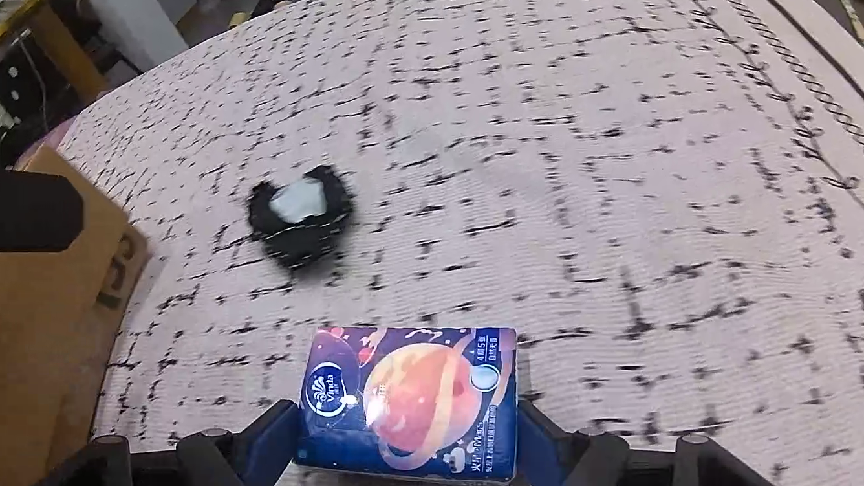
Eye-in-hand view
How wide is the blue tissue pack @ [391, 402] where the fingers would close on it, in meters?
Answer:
about 0.04 m
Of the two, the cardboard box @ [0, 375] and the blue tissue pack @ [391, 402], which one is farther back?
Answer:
the cardboard box
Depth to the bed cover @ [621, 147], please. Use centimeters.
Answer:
about 21 cm
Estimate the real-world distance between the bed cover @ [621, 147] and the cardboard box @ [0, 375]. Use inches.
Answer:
about 12 in
